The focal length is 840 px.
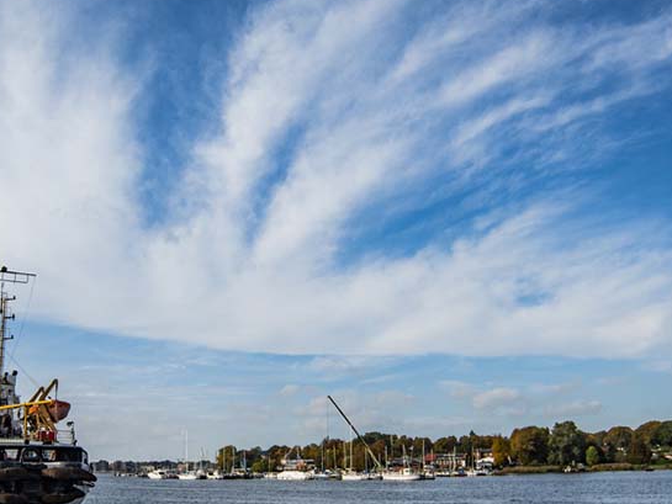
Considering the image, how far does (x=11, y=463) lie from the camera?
35.3 m

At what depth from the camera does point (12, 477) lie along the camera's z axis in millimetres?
34618

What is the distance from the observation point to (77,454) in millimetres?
38745

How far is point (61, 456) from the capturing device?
124 feet
